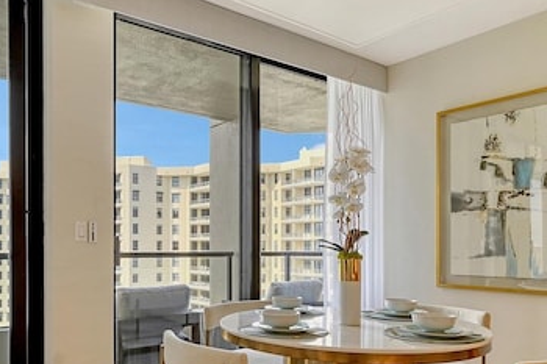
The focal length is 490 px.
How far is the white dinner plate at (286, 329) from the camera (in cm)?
197.5
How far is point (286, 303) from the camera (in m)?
2.40
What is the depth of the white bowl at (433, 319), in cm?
190.3
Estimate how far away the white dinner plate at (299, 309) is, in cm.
249.8
